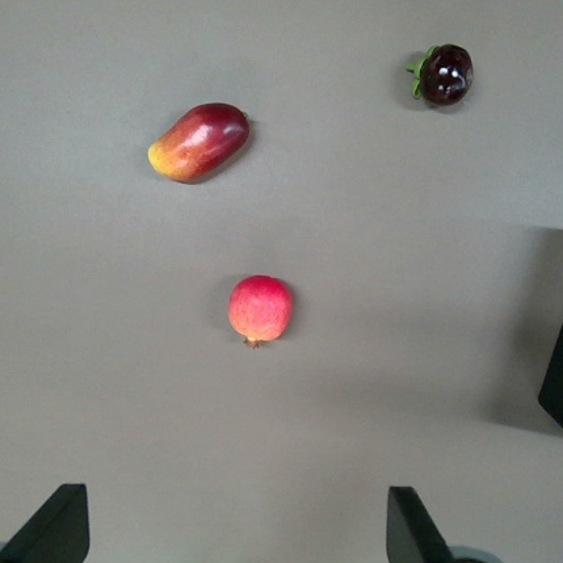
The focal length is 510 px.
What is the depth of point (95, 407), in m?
0.70
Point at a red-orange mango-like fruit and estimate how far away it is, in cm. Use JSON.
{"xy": [214, 130], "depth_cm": 56.6}
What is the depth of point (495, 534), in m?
0.69
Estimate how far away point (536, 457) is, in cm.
66.3
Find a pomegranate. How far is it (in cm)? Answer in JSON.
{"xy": [260, 305], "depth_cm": 58.5}
